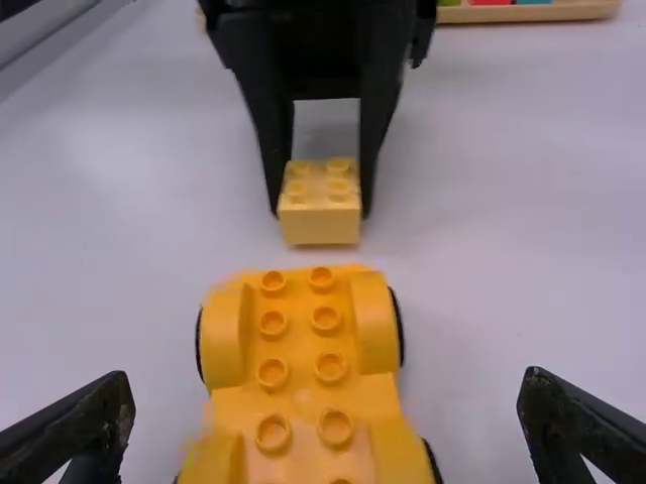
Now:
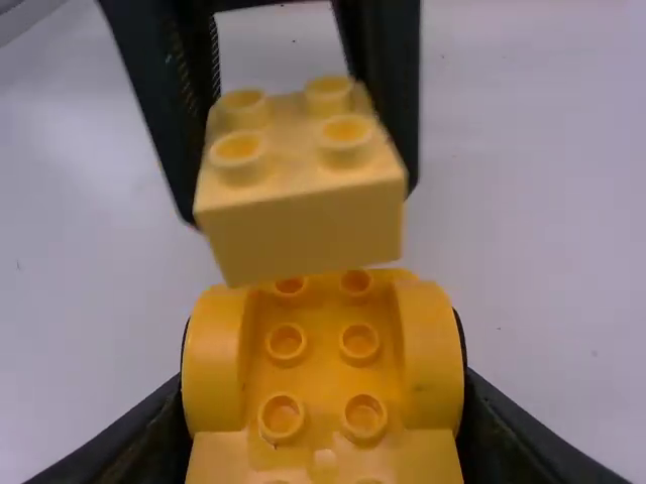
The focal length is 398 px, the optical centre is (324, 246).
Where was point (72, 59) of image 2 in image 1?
[108, 82]
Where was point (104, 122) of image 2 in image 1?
[139, 141]
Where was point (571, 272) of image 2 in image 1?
[523, 283]
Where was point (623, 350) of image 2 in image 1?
[554, 344]
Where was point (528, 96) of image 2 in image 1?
[505, 132]
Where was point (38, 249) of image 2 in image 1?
[89, 249]
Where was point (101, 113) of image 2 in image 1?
[136, 133]
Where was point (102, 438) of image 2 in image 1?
on the gripper
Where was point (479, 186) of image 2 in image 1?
[456, 209]
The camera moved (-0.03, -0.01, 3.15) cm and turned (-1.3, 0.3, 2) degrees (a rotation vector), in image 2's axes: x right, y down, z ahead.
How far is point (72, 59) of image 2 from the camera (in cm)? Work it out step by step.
Same point in image 1: (108, 82)
Lens distortion: small
Without the rotation = (108, 82) rotated by (1.3, -0.3, -2) degrees = (97, 79)
Shift in x = 97 - 72 = 25 px
Pixels from centre = 97 - 324 = -227 px
Depth = (focal length * move right - pixels from centre * move ahead) / shift = (398 * (-0.03) - (-227) * 3.15) / 25 = (-11.94 - (-715.05)) / 25 = 703.11 / 25 = 28.1 cm
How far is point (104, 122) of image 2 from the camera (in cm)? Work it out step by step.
Same point in image 1: (139, 141)
Lens distortion: small
Without the rotation = (139, 141) rotated by (1.3, -0.3, -2) degrees = (132, 138)
Shift in x = 132 - 104 = 28 px
Pixels from centre = 132 - 324 = -192 px
Depth = (focal length * move right - pixels from centre * move ahead) / shift = (398 * (-0.03) - (-192) * 3.15) / 28 = (-11.94 - (-604.8)) / 28 = 592.86 / 28 = 21.2 cm
